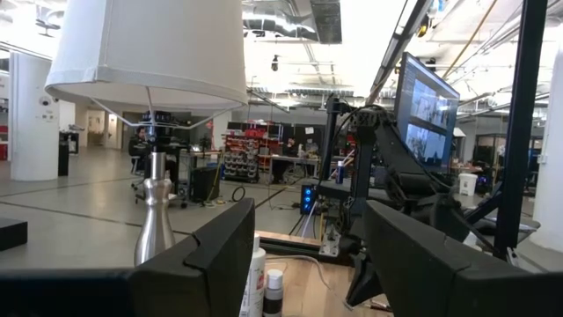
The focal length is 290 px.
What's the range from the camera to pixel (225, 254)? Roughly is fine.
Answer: 0.07m
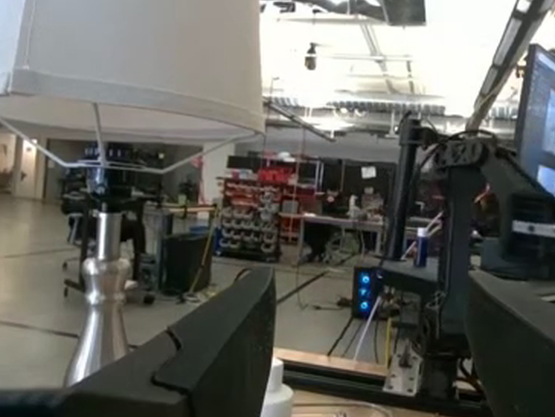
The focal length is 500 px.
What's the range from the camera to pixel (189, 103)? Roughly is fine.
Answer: 0.38m
